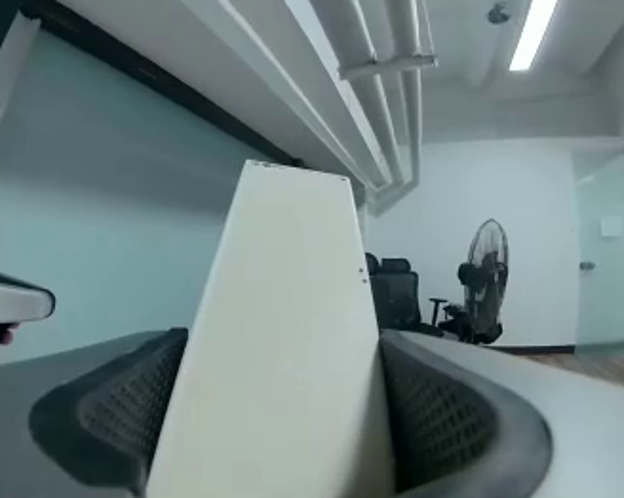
Q1. nearer the camera? point [259, 86] or point [208, 54]
A1. point [208, 54]

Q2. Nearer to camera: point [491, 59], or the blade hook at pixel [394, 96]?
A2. no blade hook in view

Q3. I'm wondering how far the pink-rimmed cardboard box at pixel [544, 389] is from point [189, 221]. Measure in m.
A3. no pink-rimmed cardboard box in view

Q4. Could you estimate how far point [468, 189] is from the camera (m)?
A4. 3.029

Q5. If you measured from the camera, would the box at pixel [276, 369] or point [489, 306] be closer?
A5. box at pixel [276, 369]

